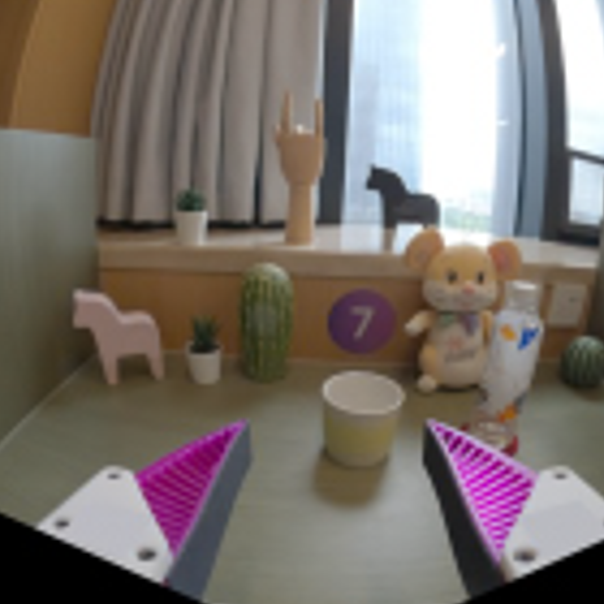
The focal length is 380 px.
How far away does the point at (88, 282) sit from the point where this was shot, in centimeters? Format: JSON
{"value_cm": 62.5}
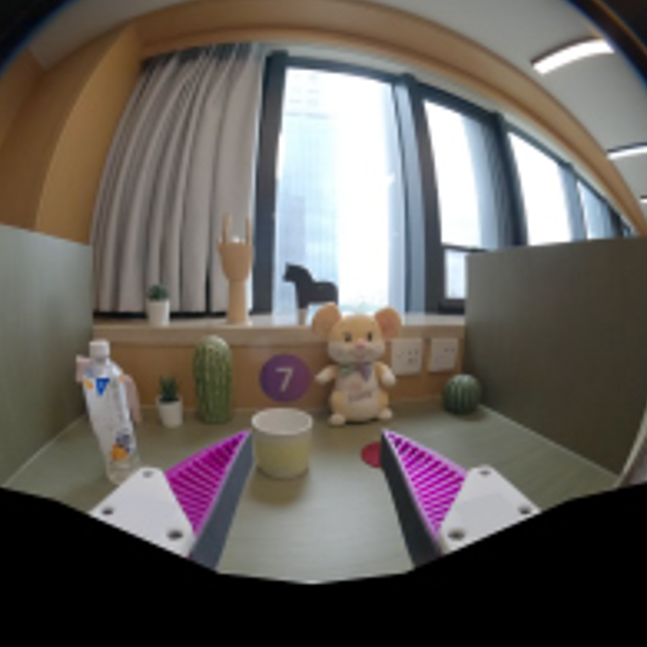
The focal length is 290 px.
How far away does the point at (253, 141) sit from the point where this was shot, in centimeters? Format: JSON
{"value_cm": 92.7}
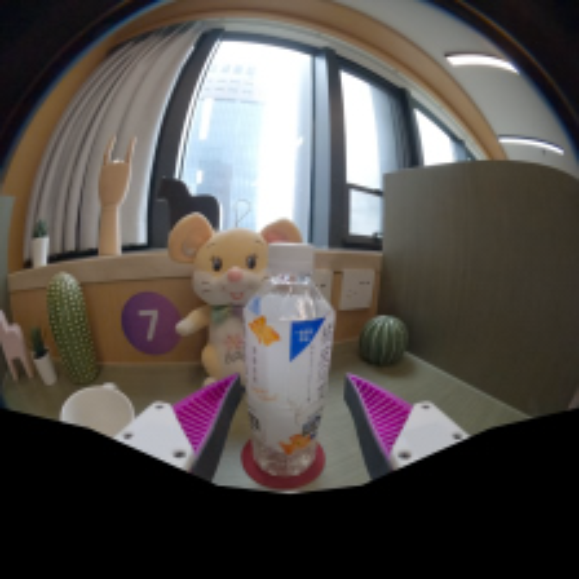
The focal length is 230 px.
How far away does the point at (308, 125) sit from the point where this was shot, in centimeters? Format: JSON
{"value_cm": 99.6}
